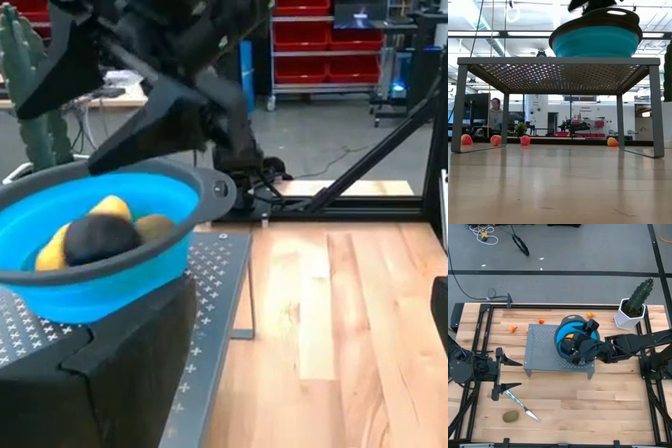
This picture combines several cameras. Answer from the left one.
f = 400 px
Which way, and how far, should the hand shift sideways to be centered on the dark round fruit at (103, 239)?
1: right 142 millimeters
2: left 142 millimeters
2: left 142 millimeters
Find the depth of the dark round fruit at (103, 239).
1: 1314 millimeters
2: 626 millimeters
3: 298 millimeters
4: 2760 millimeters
3: 298 millimeters
